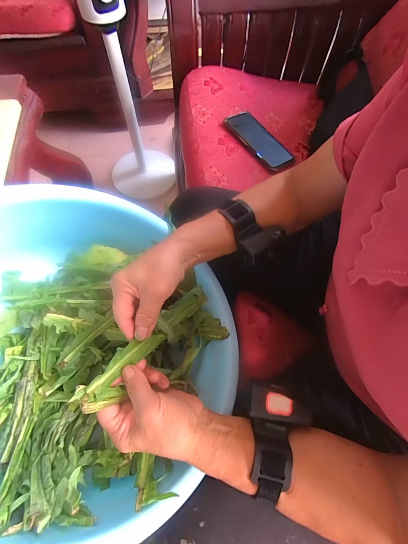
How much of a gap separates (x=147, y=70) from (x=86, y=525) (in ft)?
4.492

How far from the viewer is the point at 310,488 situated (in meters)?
0.234

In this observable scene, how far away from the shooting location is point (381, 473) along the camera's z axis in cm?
24.3

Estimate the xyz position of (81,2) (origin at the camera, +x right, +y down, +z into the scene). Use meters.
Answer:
(-0.292, -0.642, 0.624)

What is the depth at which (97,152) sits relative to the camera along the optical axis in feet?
3.976

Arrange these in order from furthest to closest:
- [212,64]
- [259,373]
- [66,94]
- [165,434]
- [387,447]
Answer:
[66,94]
[212,64]
[259,373]
[387,447]
[165,434]

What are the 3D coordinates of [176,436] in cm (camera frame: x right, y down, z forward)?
(-2.5, 14.9, 23.7)

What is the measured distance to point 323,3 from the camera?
648 mm

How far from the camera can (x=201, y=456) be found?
0.244 m

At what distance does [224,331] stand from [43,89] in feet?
4.075

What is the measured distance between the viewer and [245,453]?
0.821 ft

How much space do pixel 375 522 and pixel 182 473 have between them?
0.565 feet

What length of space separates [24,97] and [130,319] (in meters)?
0.574

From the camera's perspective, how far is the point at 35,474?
24.2cm

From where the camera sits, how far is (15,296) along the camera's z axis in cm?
35.1

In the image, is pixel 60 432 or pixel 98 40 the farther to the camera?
pixel 98 40

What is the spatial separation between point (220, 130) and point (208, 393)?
1.722 ft

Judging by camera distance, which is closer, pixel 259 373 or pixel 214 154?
pixel 259 373

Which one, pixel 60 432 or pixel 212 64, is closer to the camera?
pixel 60 432

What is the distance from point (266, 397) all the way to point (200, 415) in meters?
0.070

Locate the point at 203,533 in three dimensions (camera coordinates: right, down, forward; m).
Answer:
(-0.001, 0.246, 0.246)

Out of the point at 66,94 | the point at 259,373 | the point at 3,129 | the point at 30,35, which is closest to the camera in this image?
the point at 259,373

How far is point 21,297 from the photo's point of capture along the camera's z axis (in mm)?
352
